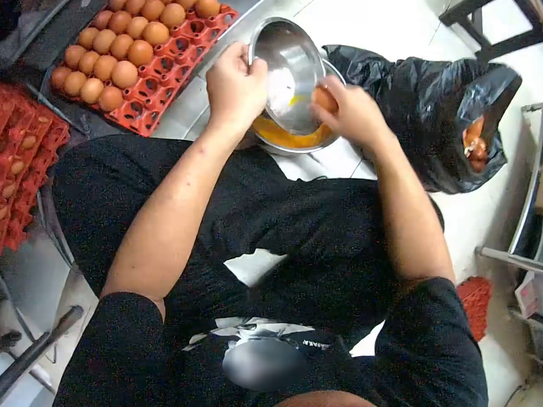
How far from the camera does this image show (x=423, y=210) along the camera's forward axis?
1.211 ft

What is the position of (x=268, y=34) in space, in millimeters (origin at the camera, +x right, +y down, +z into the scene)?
(-4, -309, 397)

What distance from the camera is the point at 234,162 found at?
511 millimetres

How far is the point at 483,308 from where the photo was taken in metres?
0.663

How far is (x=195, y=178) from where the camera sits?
30.1 cm

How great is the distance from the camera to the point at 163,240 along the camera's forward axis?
0.991ft

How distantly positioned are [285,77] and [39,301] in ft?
3.792

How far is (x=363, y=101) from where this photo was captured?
1.288 feet

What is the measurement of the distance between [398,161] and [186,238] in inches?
13.64

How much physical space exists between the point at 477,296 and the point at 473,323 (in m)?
0.117

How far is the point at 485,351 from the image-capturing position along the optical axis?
0.656 m

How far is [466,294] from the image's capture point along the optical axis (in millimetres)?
666

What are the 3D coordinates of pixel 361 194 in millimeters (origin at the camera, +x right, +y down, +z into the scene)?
(173, -19, 478)

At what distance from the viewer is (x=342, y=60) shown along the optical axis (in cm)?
57.9

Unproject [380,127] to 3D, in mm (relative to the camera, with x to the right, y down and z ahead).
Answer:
(179, -129, 389)
